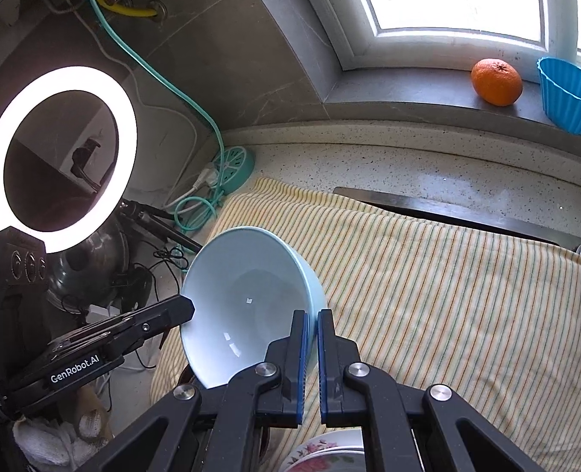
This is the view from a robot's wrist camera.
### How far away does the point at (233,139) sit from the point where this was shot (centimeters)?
approximately 60.0 cm

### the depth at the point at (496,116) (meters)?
approximately 0.243 m

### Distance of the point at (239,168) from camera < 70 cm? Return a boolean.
true

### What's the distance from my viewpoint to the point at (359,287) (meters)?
approximately 0.288 m

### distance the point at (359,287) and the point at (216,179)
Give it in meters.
approximately 0.374 m

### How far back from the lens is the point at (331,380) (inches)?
approximately 2.8 in

